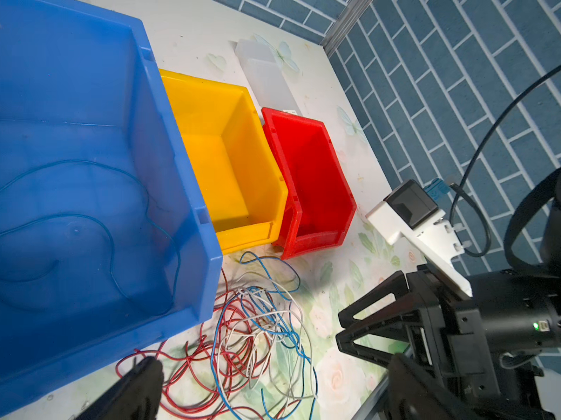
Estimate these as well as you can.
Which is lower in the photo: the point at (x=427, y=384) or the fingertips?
The point at (x=427, y=384)
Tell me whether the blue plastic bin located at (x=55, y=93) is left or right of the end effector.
Left
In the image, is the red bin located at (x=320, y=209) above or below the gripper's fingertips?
Above
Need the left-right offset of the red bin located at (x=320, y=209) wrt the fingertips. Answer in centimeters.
Right by 7.4 centimeters
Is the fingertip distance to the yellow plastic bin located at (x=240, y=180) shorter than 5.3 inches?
No
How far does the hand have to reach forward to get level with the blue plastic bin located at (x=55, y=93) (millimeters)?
173 millimeters
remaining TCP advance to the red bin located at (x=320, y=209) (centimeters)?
28.4 centimeters
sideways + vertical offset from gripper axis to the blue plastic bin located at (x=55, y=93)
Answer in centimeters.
Left by 19.2 centimeters, up by 9.1 centimeters
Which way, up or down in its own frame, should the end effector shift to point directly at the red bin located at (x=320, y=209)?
Down
